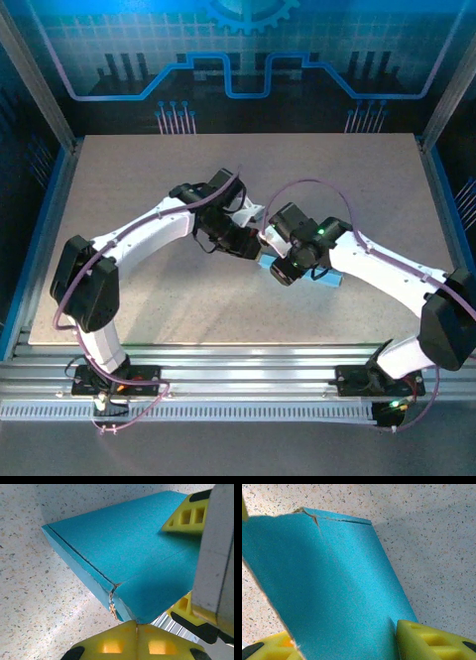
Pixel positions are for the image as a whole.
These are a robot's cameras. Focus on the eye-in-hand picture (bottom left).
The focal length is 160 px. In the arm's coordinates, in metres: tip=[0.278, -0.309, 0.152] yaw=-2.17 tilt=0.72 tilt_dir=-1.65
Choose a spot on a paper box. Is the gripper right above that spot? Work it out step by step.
Paper box: pixel (126, 553)
Going straight down, the gripper lands at: (116, 617)
Gap right in the image ≈ 0.016 m
Gap up in the image ≈ 0.042 m
Image right, in the arm's axes = (cos(yaw), sin(yaw)) = (cos(-2.17), sin(-2.17)) = (-0.564, -0.826)
Image up, in the arm's axes = (-sin(yaw), cos(yaw)) = (0.826, -0.564)
Move = gap right × image right + gap up × image up = 0.016 × (-0.564, -0.826) + 0.042 × (0.826, -0.564) = (0.026, -0.037) m
Goal = tip + move = (0.278, -0.309) + (0.026, -0.037) = (0.304, -0.346) m
Length of the move = √(0.026² + (-0.037)²) = 0.045 m
Lined up (within 0.02 m)? 0.045 ≥ 0.02, so no
